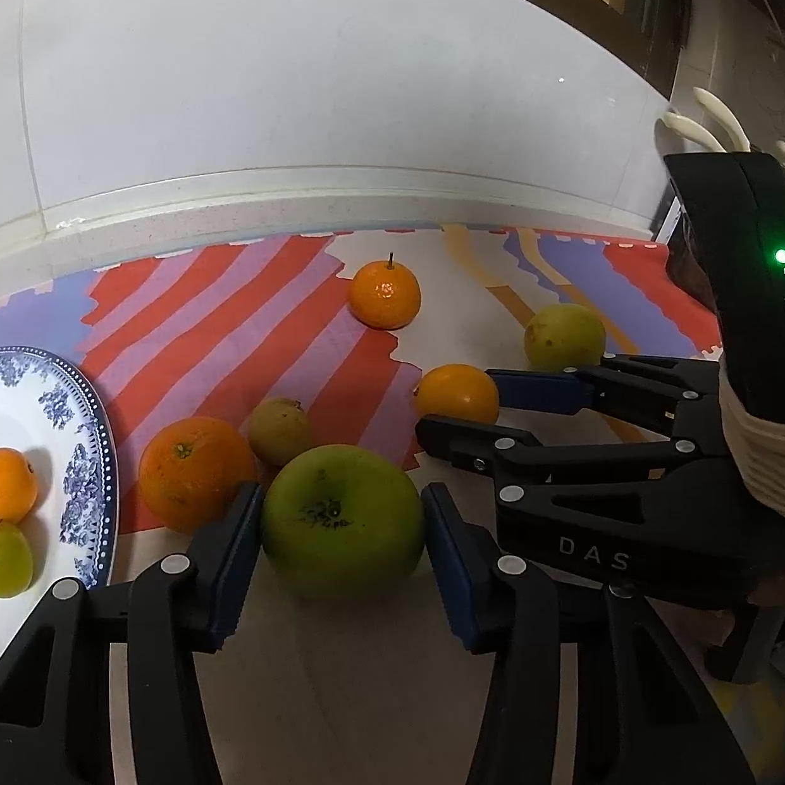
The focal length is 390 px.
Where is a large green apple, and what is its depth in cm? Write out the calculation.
Location: (341, 515)
Opposite edges: (262, 522), (423, 522)
Apparent size = 423 - 262 = 161 px
True size ≈ 4.4 cm
Distance = focal length · true size / apparent size = 390 · 4.4 / 161 = 10.7 cm
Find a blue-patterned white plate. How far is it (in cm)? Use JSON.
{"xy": [18, 398], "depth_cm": 14.8}
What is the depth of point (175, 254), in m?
0.24
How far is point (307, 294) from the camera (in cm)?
23.5
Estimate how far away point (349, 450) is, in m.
0.11
